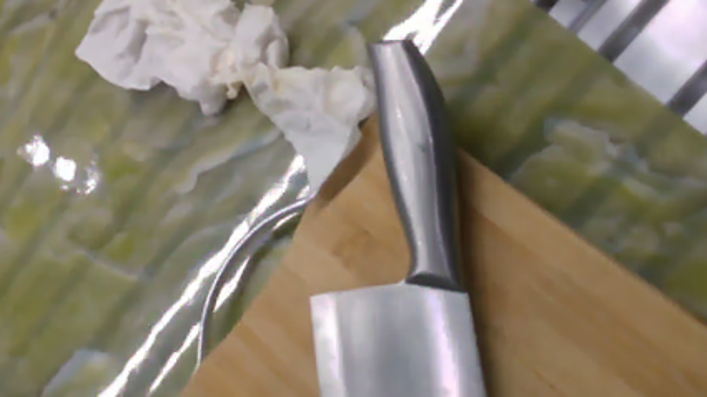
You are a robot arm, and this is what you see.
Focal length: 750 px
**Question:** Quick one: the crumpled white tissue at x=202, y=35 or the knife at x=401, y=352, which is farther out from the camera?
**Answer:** crumpled white tissue

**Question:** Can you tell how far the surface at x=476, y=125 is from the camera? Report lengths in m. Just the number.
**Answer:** 0.362

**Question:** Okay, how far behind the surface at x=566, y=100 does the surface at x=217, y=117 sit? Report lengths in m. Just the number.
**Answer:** 0.088

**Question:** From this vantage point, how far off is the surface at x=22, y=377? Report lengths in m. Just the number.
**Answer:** 0.477

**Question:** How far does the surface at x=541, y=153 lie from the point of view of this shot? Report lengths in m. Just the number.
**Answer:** 0.346

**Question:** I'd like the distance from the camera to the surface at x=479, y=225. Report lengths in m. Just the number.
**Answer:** 0.337

